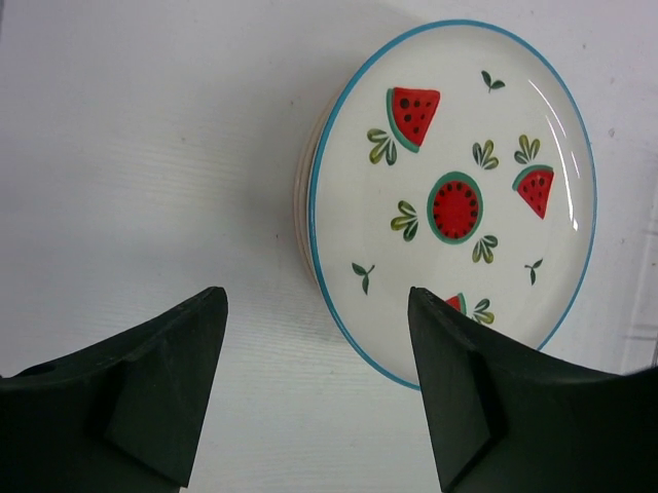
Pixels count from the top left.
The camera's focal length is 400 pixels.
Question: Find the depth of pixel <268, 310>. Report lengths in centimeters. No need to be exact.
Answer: 29

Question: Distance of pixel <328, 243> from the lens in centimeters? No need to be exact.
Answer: 20

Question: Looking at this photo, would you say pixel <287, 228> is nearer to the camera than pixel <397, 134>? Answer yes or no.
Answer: No.

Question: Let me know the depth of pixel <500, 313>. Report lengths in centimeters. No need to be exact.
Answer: 25

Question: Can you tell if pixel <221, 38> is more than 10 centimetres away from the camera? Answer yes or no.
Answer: Yes.

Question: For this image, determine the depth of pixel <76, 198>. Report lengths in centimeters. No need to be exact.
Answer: 25

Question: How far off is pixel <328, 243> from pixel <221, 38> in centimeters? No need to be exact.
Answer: 17

